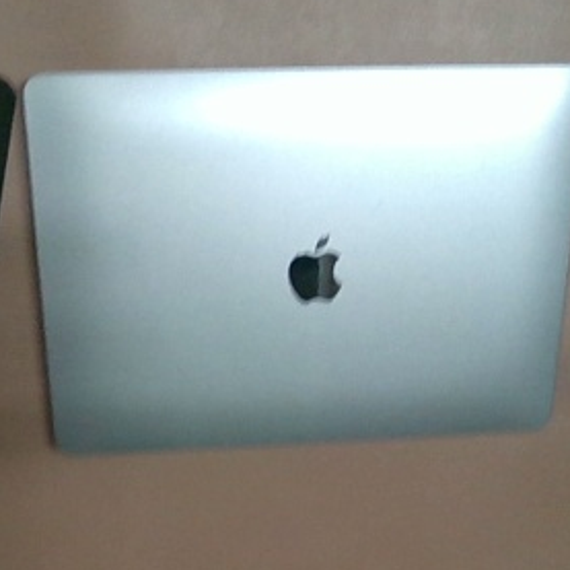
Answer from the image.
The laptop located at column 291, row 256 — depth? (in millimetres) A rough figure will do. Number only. 445
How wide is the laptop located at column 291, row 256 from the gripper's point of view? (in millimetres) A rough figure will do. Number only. 210
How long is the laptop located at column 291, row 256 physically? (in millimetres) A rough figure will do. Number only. 302
